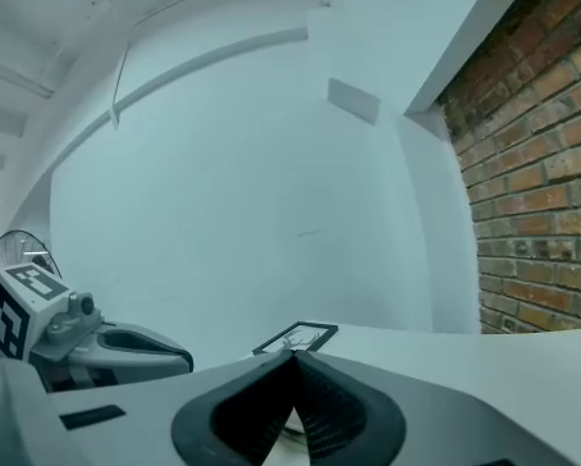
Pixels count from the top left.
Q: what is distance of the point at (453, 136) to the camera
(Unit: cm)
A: 51.7 cm.
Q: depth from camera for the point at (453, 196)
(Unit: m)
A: Close to 0.535 m.
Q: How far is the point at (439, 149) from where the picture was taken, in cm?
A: 55.2 cm or so.
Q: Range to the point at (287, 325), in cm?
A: Somewhere near 71.6 cm.
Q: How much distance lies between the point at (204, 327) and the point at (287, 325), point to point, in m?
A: Straight line: 0.382 m.
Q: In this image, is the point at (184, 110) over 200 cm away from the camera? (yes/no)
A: no
